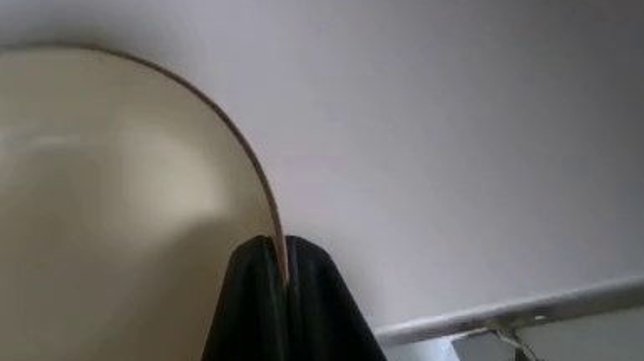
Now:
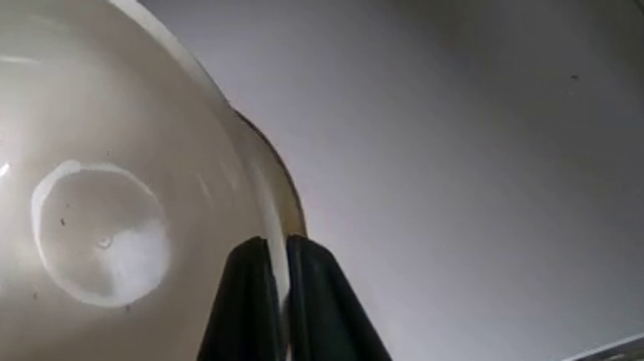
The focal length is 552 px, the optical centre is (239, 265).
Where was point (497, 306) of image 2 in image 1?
[495, 224]
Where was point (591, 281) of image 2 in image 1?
[602, 210]
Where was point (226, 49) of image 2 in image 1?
out of view
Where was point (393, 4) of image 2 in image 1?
out of view
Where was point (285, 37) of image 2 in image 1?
out of view
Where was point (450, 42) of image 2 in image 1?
out of view
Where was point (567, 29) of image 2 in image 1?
out of view
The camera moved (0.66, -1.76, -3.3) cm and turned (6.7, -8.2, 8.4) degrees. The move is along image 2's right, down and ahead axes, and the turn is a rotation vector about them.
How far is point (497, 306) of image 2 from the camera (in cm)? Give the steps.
In image 1: (495, 224)
Lens distortion: small
Without the rotation = (495, 224) rotated by (-6.7, 8.2, -8.4) degrees = (591, 242)
Disparity in x = 591 - 497 = 94 px
Pixels from centre = 591 - 239 = 352 px
Depth = (focal length · move right - pixels from centre · move ahead) / disparity = (552 · 0.66 - 352 · (-3.3)) / 94 = (364.32 - (-1161.6)) / 94 = 1525.92 / 94 = 16.2 cm
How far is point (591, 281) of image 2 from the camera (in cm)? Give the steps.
In image 1: (602, 210)
Lens distortion: small
Without the rotation = (602, 210) rotated by (-6.7, 8.2, -8.4) degrees = (714, 208)
Disparity in x = 714 - 591 = 123 px
Pixels from centre = 714 - 239 = 475 px
Depth = (focal length · move right - pixels from centre · move ahead) / disparity = (552 · 0.66 - 475 · (-3.3)) / 123 = (364.32 - (-1567.5)) / 123 = 1931.82 / 123 = 15.7 cm
